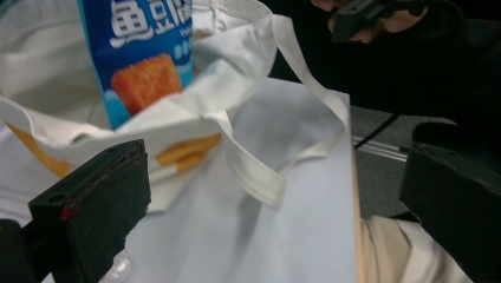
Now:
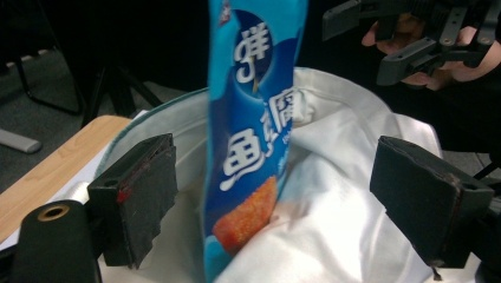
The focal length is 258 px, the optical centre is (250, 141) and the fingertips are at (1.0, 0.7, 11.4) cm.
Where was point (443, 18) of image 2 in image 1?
out of view
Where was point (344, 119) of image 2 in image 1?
[245, 30]
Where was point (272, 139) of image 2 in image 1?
[164, 23]
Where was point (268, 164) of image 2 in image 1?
[160, 41]
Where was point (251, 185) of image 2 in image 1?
[142, 52]
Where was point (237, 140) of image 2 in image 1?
[123, 9]
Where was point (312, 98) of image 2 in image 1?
[223, 15]
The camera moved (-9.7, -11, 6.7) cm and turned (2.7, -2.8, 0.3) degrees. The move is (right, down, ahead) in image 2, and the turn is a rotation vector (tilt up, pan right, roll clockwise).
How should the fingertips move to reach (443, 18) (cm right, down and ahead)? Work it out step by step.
Same point in image 1: out of view, so can't triangulate
Depth by eye ~ 20.0 cm
Right of the camera ~ 15.2 cm
Down from the camera ~ -9.7 cm
Offset = (right, down, depth) - fingertips = (15.2, -9.7, 20.0) - (1.0, 0.7, 11.4) = (14.2, -10.4, 8.6) cm
Would the fingertips close on that exact spot? no
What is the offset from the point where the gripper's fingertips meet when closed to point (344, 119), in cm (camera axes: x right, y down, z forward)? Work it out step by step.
Same point in image 1: (245, 30)
Lens distortion: small
Corrected for the turn = (245, 30) rotated by (-2.7, 2.8, -0.3) degrees = (257, 44)
Disparity in x = 257 - 344 = -87 px
Pixels from centre = 257 - 250 = 7 px
Depth = (focal length * move right - pixels from centre * move ahead) / disparity = (258 * (-9.7) - 7 * 6.7) / (-87) = (-2502.6 - 46.9) / (-87) = -2549.5 / (-87) = 29.3 cm
Right of the camera = (x - centre x) * depth / focal length = (344 - 250) * 29.3 / 258 = 10.7 cm
Down from the camera = (y - centre y) * depth / focal length = (119 - 141) * 29.3 / 258 = -2.5 cm
Offset = (right, down, depth) - fingertips = (10.7, -2.5, 29.3) - (1.0, 0.7, 11.4) = (9.7, -3.2, 17.9) cm
Would the fingertips close on that exact spot? no
